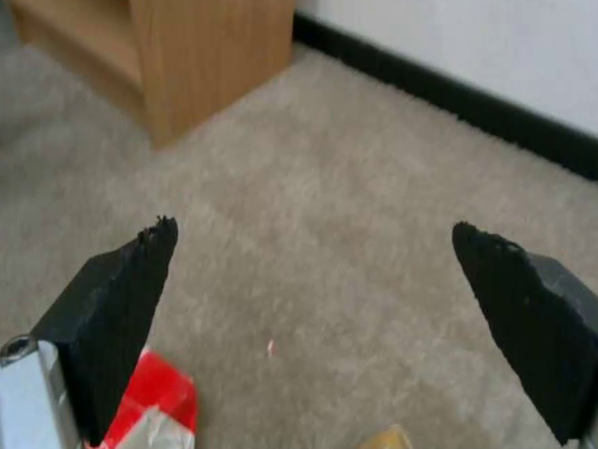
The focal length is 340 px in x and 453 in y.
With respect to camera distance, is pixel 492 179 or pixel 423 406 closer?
pixel 423 406

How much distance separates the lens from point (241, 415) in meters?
0.280

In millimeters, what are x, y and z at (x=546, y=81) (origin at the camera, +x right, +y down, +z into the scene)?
(376, -163, 530)

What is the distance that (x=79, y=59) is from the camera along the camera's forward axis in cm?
55.0

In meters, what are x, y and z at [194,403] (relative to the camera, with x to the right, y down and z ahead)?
(-0.080, 0.102, 0.255)

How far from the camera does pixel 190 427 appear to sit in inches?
9.63

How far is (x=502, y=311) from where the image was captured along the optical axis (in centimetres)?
9.8

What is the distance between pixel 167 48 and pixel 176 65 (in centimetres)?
2.3

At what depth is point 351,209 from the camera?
450 mm

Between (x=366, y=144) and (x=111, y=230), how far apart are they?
1.226ft

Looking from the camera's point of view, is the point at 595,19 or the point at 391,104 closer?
the point at 595,19

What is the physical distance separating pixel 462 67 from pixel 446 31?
52 mm

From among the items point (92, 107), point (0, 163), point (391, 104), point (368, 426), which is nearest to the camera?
point (368, 426)

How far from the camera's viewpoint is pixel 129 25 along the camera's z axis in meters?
0.532

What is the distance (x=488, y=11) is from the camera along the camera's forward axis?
1.759 ft

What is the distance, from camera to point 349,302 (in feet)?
1.183

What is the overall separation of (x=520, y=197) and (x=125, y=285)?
56.0 centimetres

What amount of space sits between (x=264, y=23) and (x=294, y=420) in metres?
0.486

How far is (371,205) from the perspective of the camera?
45.9cm

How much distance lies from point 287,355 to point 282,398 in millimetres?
33

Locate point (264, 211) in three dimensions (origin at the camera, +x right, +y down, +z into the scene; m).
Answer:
(-0.044, -0.012, 0.428)

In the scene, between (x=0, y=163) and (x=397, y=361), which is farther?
(x=0, y=163)

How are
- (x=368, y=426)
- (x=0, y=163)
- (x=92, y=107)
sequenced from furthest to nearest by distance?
(x=92, y=107) > (x=0, y=163) > (x=368, y=426)
